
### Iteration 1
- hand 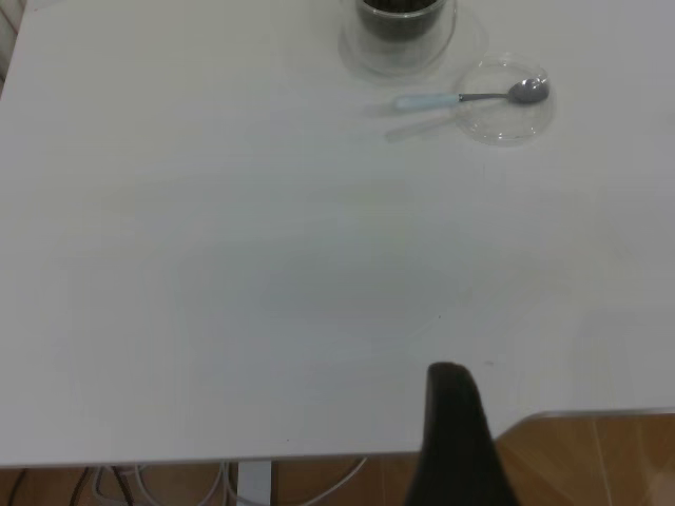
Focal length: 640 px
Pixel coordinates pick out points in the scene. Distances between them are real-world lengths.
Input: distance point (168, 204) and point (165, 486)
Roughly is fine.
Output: 81 centimeters.

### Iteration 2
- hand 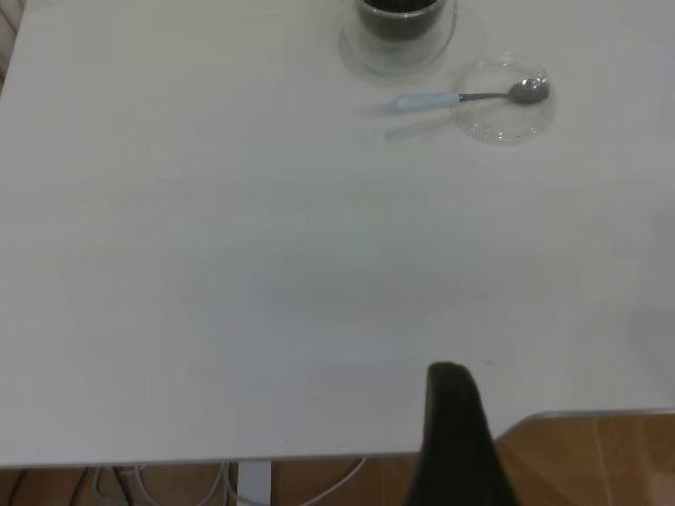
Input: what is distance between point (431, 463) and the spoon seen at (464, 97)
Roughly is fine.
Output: 52 centimeters.
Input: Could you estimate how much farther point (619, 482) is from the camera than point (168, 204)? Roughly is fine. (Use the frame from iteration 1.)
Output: 63 centimeters.

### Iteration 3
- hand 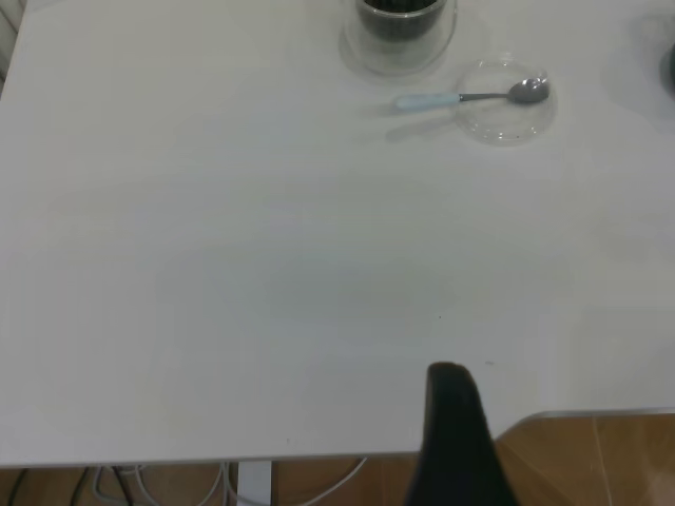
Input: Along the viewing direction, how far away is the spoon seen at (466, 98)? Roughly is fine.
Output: 57 centimeters.
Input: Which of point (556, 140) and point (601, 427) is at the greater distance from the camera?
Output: Point (601, 427).
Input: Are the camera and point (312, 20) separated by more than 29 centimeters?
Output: Yes.

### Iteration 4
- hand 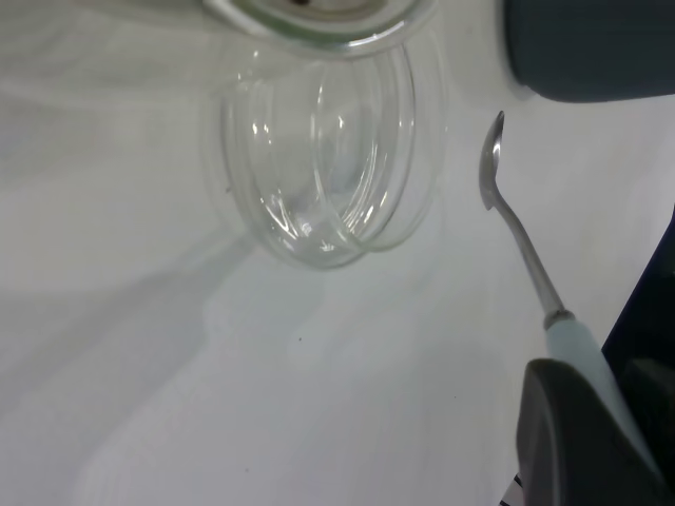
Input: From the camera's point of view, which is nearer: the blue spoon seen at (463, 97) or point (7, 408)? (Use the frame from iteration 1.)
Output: Point (7, 408).

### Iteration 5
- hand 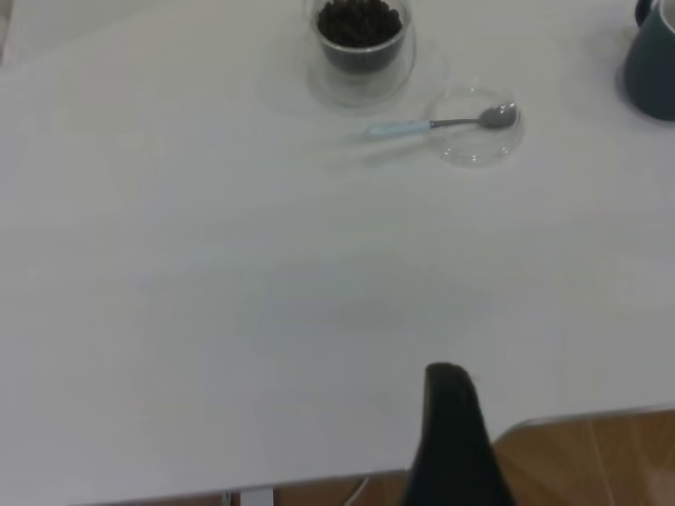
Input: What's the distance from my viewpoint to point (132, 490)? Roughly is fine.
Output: 47 centimeters.
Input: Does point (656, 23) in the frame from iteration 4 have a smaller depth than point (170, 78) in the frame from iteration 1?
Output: Yes.
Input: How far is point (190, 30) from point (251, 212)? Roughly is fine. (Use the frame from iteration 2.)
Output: 21 centimeters.
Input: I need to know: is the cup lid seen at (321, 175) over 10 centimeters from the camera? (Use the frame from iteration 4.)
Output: Yes.
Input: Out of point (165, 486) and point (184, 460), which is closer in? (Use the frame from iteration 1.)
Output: Point (184, 460).
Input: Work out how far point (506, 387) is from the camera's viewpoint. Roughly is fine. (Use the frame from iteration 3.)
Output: 47 centimeters.
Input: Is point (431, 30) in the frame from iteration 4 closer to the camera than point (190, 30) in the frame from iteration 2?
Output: Yes.
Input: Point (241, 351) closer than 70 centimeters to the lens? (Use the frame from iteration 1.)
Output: Yes.
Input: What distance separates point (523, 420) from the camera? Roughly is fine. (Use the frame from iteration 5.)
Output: 47 centimeters.
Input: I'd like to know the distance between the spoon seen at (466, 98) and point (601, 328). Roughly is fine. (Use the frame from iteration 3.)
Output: 23 centimeters.
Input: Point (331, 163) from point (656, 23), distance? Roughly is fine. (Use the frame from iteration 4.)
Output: 16 centimeters.
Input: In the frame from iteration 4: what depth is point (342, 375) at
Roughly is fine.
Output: 24 centimeters.
